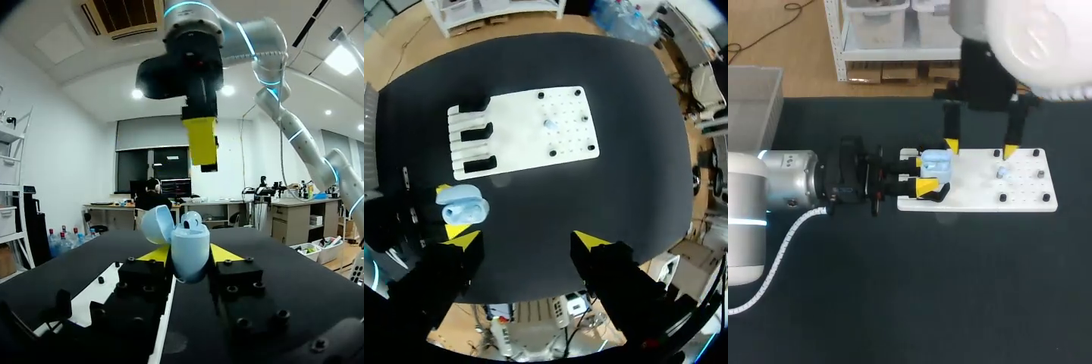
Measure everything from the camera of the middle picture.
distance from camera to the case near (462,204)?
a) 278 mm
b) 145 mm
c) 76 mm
b
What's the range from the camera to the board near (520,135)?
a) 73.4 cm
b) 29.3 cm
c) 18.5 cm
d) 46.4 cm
b
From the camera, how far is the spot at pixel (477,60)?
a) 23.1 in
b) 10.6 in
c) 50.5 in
b
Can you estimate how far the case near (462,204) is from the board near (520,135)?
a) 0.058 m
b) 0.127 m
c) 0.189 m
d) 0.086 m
c
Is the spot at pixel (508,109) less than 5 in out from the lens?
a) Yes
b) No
b
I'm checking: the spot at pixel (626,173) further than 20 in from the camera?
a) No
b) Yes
a
